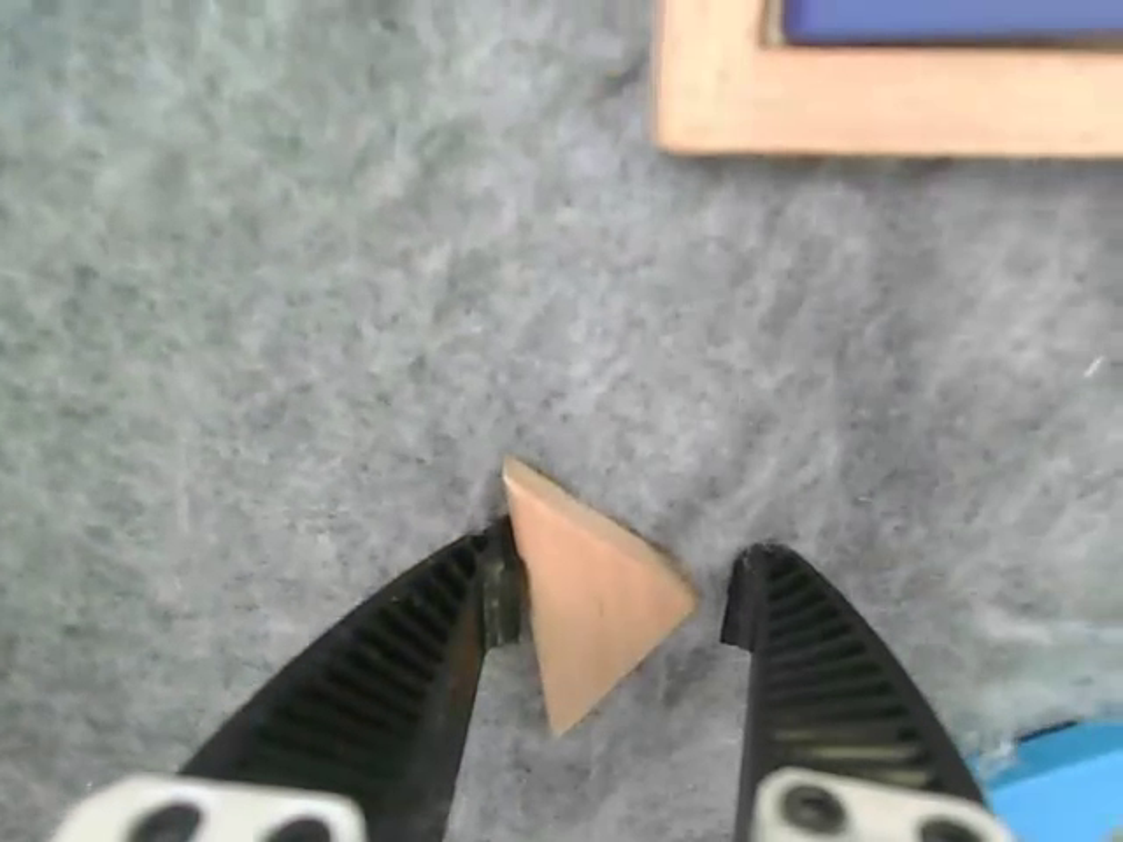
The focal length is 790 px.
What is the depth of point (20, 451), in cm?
10.8
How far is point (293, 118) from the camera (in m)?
0.090
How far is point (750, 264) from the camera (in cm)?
9.8
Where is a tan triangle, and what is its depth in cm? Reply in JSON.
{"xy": [588, 604], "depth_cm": 11.3}
